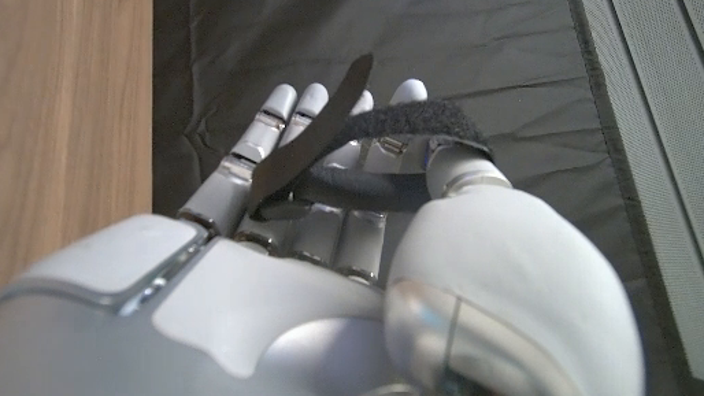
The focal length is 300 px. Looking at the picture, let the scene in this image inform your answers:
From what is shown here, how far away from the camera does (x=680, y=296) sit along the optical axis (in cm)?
108.6

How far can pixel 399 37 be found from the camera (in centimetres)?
59.1

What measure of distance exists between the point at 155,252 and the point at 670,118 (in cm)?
160.3

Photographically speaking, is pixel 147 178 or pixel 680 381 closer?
pixel 147 178

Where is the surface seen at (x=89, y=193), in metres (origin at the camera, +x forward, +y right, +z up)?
(0.362, -0.321, 0.005)

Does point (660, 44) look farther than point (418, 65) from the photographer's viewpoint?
Yes

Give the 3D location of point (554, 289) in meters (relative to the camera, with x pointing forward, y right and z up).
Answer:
(0.056, 0.036, -0.015)

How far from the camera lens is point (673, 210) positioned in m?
1.127

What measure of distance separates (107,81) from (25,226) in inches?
8.90

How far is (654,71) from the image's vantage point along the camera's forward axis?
3.768 feet

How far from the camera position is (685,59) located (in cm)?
106.1

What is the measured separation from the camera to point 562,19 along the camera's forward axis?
24.68 inches

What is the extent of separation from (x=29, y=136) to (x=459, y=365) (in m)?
0.424

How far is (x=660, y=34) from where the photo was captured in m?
1.117

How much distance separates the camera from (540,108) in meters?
0.592

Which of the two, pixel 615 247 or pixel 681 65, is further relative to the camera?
pixel 681 65
